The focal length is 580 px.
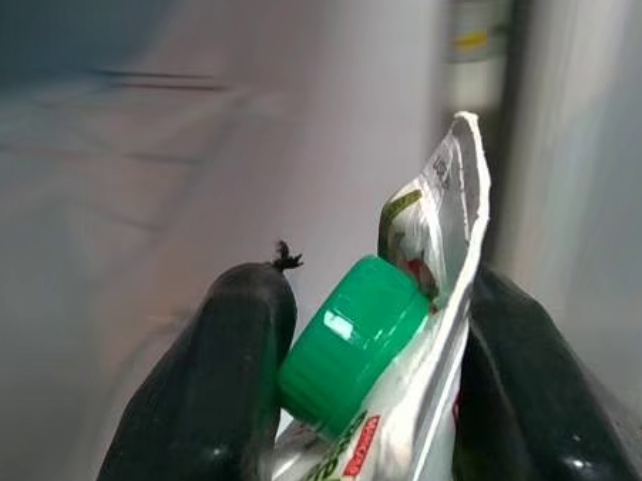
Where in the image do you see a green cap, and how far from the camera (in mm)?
[350, 339], 75 mm

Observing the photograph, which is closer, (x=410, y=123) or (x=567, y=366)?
(x=567, y=366)

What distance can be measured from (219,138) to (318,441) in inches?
11.38

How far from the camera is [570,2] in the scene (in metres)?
0.262

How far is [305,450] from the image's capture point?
77 mm

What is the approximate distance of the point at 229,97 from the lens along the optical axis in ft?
1.090

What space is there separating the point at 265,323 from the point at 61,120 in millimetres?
282

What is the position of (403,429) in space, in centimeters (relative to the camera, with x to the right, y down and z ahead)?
(0.9, 2.1, 6.5)

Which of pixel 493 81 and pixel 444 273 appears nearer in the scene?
pixel 444 273

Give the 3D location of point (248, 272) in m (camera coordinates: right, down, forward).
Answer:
(-0.010, 0.004, 0.080)

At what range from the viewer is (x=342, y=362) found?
7.4cm

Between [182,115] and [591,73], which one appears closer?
[591,73]

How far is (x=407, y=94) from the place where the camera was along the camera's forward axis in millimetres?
304

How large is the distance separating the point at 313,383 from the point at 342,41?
10.11 inches

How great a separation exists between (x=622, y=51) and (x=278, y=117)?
176 millimetres

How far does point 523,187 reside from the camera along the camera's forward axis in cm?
30.8

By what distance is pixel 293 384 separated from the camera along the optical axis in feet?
0.246

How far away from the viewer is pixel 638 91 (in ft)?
0.883
